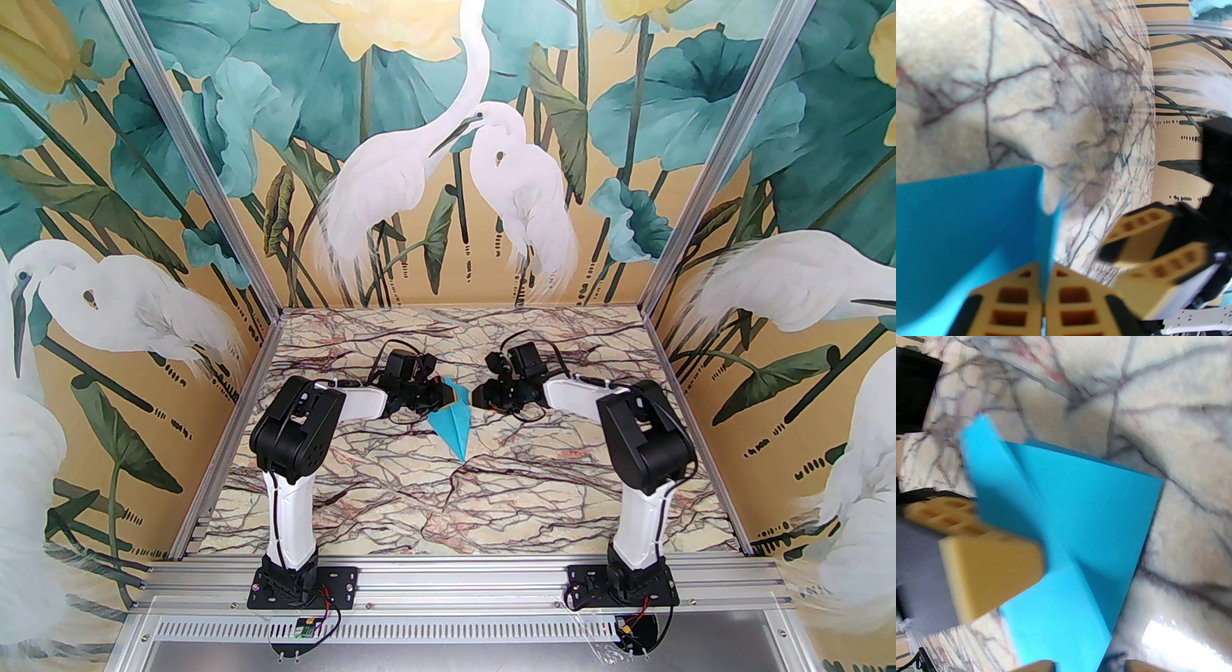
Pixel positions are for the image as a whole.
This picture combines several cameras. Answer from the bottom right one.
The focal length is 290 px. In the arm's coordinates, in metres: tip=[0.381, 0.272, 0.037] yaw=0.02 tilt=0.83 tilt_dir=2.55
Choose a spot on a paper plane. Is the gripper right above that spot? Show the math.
Paper plane: pixel (1084, 528)
Where the gripper would land: (1152, 638)
Offset right in the picture ≈ -0.018 m
Offset up in the picture ≈ 0.047 m
Picture right, in the arm's axes = (cos(yaw), sin(yaw)) = (cos(0.02), sin(0.02)) = (1.000, 0.020)
Picture up, in the arm's axes = (-sin(yaw), cos(yaw)) = (-0.020, 1.000)
Move = offset right · picture right + offset up · picture up = -0.018 · (1.000, 0.020) + 0.047 · (-0.020, 1.000) = (-0.019, 0.047) m
Goal = tip + move = (0.381, 0.272) + (-0.019, 0.047) = (0.362, 0.319) m
Length of the move = √((-0.019)² + 0.047²) = 0.051 m
Lined up (within 0.02 m)? 0.051 ≥ 0.02, so no
